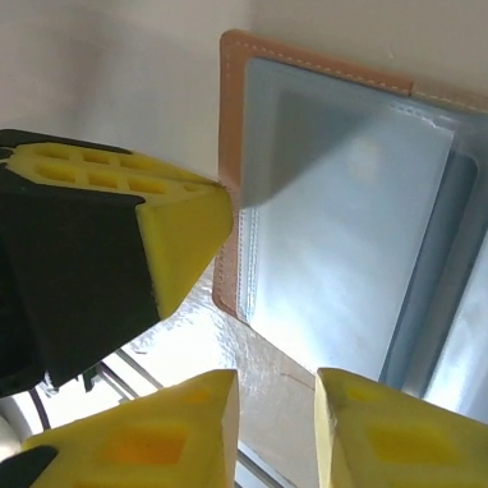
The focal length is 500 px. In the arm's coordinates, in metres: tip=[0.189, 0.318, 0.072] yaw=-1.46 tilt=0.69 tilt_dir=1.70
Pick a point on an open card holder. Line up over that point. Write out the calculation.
Open card holder: at (350, 228)
Going straight down, the gripper lands at: (401, 279)
Offset right in the image: about -0.016 m
Offset up in the image: about 0.010 m
Image right, in the arm's axes = (cos(yaw), sin(yaw)) = (cos(-1.46), sin(-1.46)) = (0.111, -0.994)
Image up, in the arm's axes = (-sin(yaw), cos(yaw)) = (0.994, 0.111)
Move = offset right * image right + offset up * image up = -0.016 * (0.111, -0.994) + 0.010 * (0.994, 0.111) = (0.008, 0.017) m
Target = tip + move = (0.189, 0.318) + (0.008, 0.017) = (0.197, 0.335) m
Length of the move = sqrt(0.008^2 + 0.017^2) = 0.019 m
Lined up before the move (within 0.02 m)? 0.019 < 0.02, so yes
